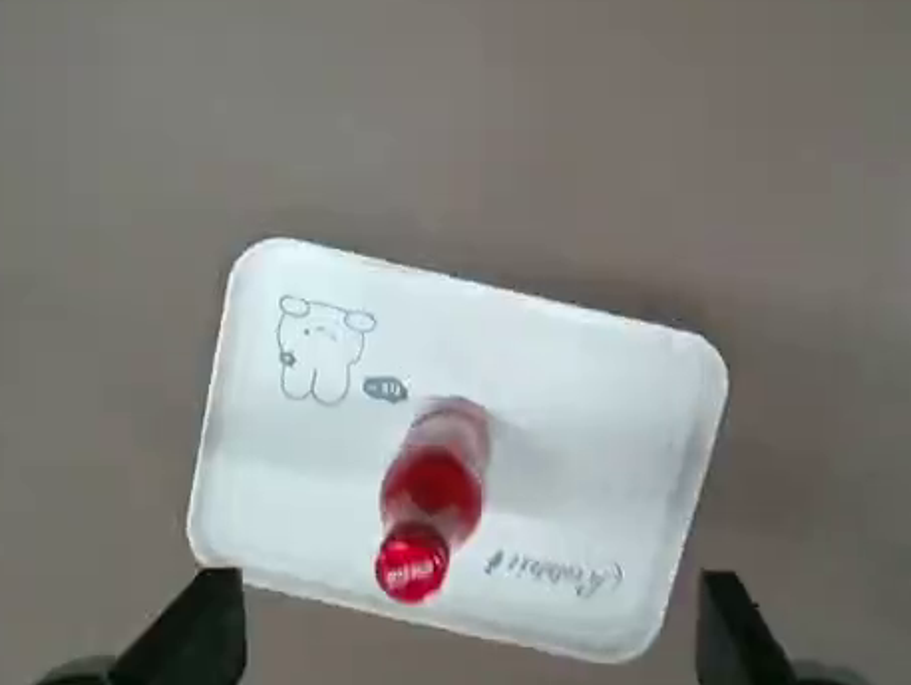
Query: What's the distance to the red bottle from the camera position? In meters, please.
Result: roughly 0.345 m
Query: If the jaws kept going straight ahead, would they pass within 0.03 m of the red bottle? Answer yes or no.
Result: no
